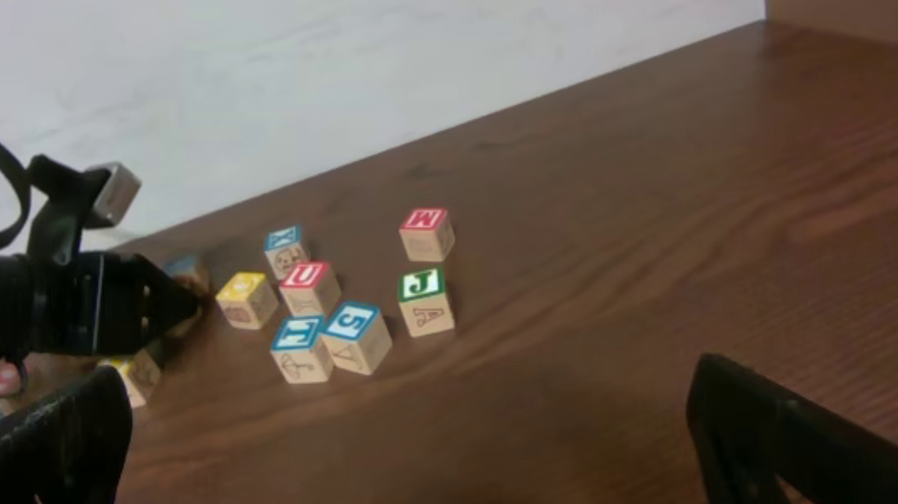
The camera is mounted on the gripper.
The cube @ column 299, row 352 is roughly 1.3 in across.
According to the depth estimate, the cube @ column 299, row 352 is 13.2 in from the camera.
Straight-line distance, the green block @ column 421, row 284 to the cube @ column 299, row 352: 3.4 in.
